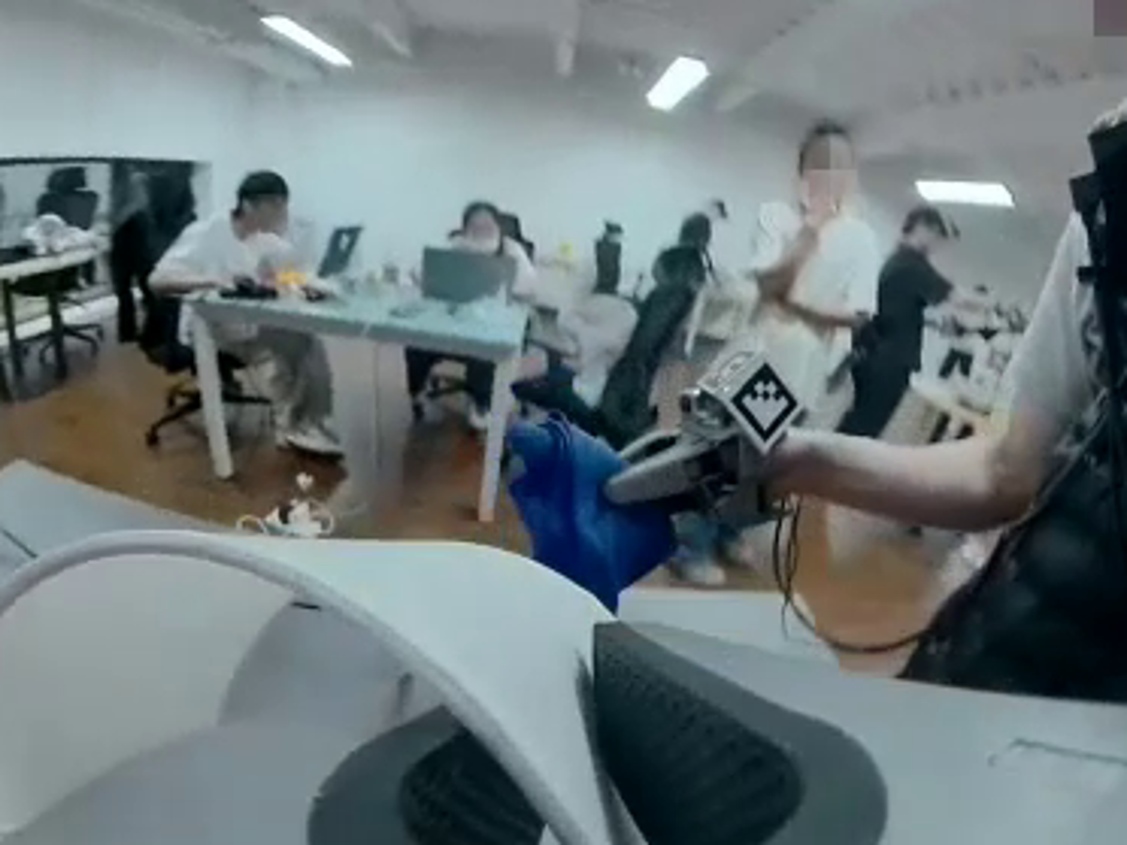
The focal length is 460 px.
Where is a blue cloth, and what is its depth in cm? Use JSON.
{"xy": [604, 546], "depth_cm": 38.0}
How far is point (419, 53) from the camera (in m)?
3.869
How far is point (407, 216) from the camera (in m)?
4.370
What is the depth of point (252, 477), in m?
1.659
